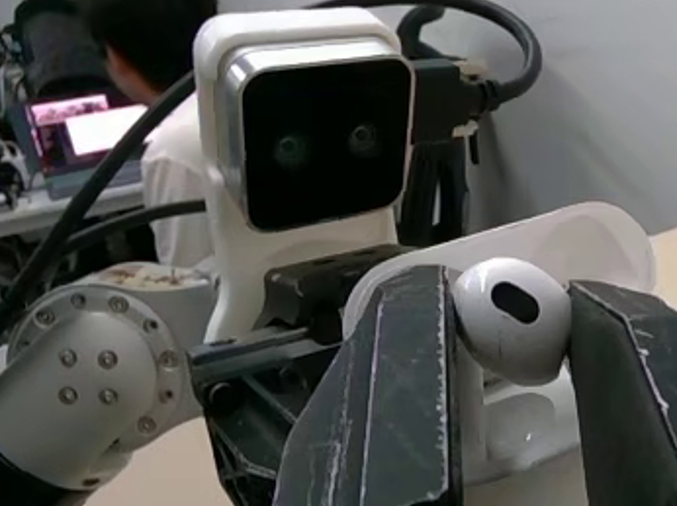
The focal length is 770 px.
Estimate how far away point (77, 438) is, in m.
0.259
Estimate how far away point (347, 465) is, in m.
0.061
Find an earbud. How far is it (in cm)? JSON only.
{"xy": [513, 311], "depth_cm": 9.5}
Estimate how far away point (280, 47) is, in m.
0.169
